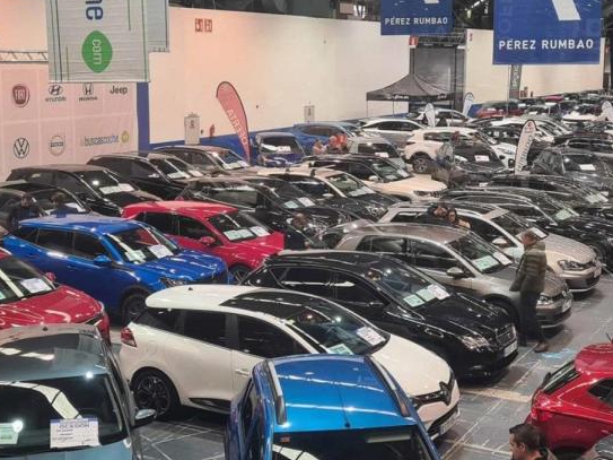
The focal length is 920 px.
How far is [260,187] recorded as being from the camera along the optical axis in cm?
1783

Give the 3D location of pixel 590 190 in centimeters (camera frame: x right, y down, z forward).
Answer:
(618, -86, 1971)

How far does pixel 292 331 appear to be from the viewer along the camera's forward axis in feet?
27.7

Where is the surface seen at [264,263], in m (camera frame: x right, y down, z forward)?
(-0.51, 0.41, 11.21)

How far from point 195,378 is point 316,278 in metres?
2.36

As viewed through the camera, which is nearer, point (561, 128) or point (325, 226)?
point (325, 226)

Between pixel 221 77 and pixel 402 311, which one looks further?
pixel 221 77

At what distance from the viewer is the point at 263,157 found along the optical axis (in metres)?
27.8

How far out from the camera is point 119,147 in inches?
988

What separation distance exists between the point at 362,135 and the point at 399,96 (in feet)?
12.6

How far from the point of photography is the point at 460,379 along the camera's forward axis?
33.2ft

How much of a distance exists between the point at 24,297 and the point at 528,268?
5.91 m

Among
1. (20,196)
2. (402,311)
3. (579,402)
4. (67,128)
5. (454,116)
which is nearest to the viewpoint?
(579,402)

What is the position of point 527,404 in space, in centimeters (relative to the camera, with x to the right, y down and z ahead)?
(234, 184, 957)

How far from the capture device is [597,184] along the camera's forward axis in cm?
2155

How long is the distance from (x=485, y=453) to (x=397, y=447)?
2827 millimetres

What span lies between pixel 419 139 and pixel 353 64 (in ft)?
41.9

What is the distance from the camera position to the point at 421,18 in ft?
61.4

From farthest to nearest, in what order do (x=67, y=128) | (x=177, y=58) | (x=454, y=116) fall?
(x=454, y=116)
(x=177, y=58)
(x=67, y=128)

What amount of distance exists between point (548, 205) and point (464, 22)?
38.2 m

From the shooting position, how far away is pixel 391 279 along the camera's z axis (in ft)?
34.5

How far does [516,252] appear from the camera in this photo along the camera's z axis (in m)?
13.8

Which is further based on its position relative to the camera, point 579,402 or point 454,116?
point 454,116
